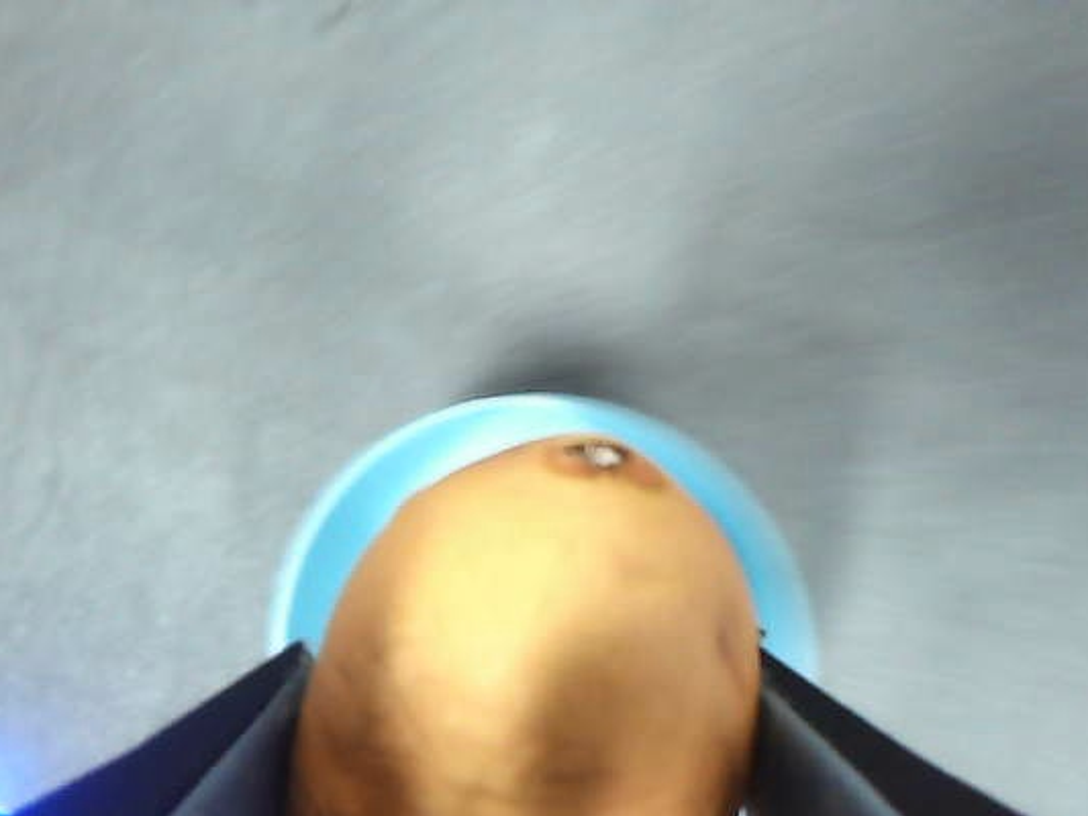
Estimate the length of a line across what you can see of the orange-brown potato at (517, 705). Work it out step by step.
True size ~ 5.2 cm
Edges: (305, 705), (756, 705)
Size in the image = 756 - 305 = 451 px
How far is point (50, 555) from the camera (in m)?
0.274
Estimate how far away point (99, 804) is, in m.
0.084
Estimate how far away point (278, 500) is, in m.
0.268
